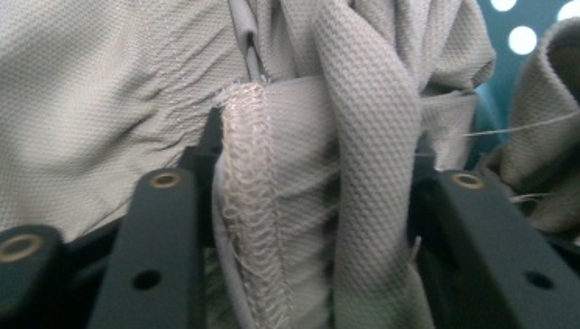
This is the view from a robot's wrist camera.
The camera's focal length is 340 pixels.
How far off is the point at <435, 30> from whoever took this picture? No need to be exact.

I'd estimate 9 cm.

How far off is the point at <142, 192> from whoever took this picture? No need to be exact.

I'd estimate 7 cm.

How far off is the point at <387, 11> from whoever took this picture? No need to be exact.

I'd estimate 8 cm.

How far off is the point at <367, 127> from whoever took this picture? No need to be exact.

I'd estimate 7 cm.

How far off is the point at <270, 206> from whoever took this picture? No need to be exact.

I'd estimate 8 cm.

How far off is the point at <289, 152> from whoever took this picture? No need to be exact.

I'd estimate 8 cm.

